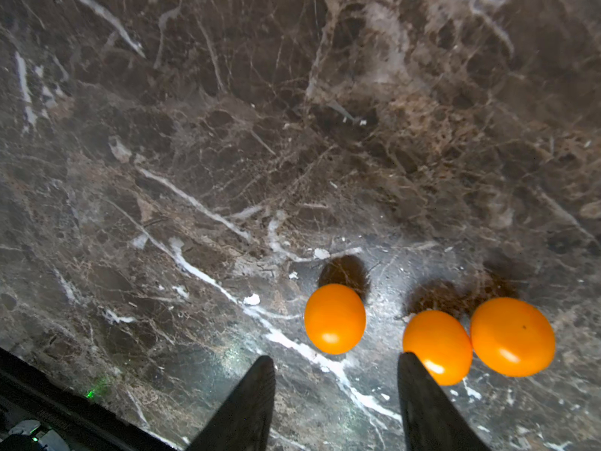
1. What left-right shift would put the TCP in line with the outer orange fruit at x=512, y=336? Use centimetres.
It's 7.5 centimetres to the right.
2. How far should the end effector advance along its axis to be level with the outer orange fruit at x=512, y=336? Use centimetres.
About 1.6 centimetres, forward only.
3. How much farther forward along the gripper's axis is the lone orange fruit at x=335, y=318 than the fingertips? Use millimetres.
Around 30 millimetres forward.
